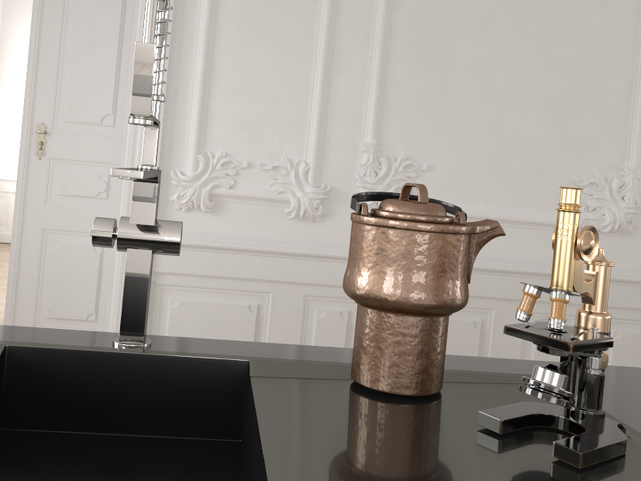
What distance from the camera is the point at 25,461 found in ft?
2.88

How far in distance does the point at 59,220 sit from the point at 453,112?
225 centimetres

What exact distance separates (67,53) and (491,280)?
2.62 meters

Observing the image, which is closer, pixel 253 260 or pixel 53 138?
pixel 253 260

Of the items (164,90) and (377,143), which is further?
(377,143)

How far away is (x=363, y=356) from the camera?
0.95 metres

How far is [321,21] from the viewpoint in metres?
3.35

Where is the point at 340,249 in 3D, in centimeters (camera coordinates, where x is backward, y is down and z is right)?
(-348, 4, 10)

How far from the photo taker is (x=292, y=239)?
11.3ft

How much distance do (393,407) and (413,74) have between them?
2800mm

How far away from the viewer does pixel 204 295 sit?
3414 millimetres

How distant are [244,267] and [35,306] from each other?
132 cm

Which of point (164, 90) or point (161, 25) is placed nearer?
point (161, 25)

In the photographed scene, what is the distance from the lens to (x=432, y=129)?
3506mm

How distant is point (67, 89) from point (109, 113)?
0.27 meters

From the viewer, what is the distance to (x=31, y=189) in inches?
148

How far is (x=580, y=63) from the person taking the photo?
11.8 feet

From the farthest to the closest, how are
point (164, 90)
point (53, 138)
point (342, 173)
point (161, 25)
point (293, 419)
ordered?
point (53, 138)
point (342, 173)
point (164, 90)
point (161, 25)
point (293, 419)

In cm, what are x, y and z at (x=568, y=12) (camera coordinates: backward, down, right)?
(-355, -119, 130)

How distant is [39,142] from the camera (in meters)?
3.73

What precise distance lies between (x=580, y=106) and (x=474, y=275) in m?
1.05

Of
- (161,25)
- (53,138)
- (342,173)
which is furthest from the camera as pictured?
(53,138)

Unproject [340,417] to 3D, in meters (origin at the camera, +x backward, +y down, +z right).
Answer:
(-0.84, 0.21, 0.02)
